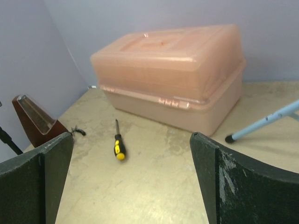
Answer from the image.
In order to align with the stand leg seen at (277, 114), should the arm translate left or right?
Right
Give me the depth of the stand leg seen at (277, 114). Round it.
33 centimetres
